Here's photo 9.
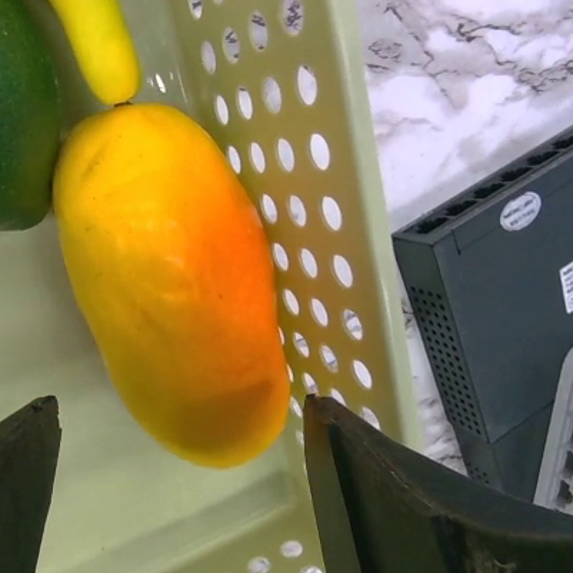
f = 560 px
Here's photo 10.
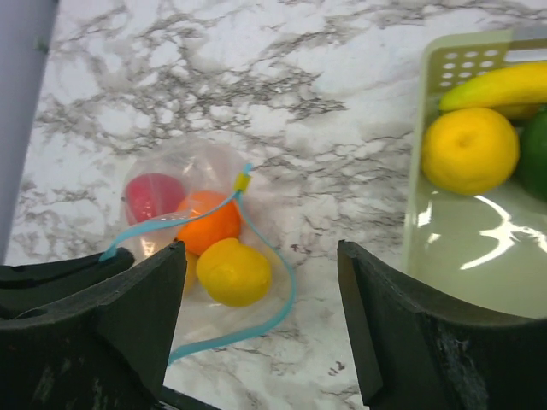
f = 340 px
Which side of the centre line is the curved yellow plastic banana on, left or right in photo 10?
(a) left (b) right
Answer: b
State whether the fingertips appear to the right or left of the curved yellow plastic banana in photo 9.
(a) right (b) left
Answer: a
